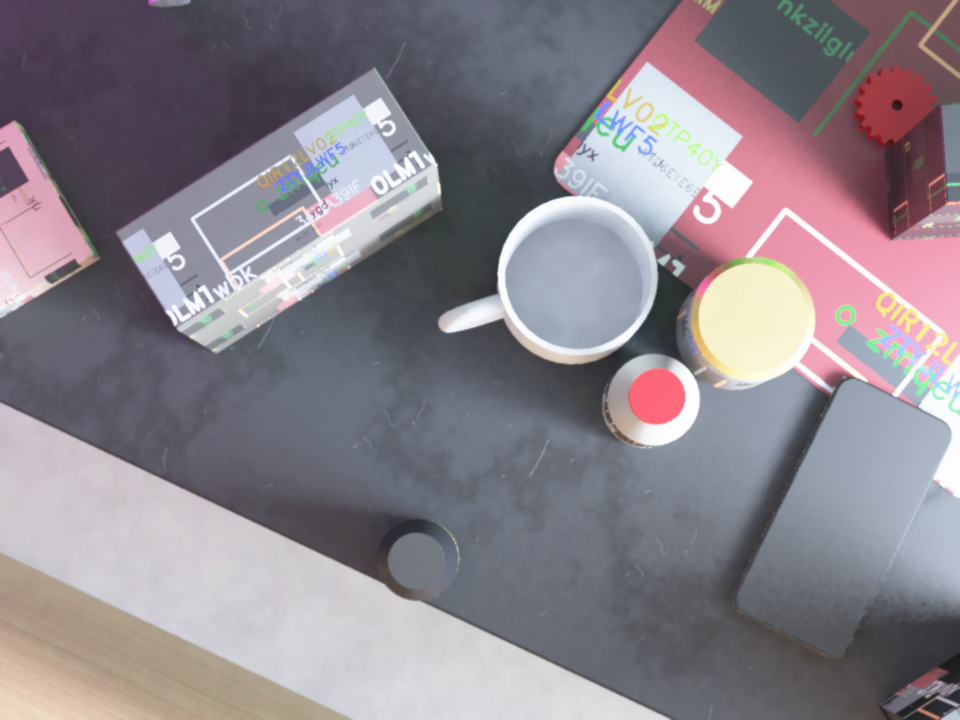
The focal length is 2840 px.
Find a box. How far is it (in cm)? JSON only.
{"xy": [286, 214], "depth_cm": 141.8}
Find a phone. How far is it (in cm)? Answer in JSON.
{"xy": [842, 517], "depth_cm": 161.5}
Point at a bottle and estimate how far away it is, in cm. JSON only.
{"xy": [650, 401], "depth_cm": 150.9}
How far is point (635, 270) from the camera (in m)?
1.63
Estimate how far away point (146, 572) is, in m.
2.32
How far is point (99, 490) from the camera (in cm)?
232.0
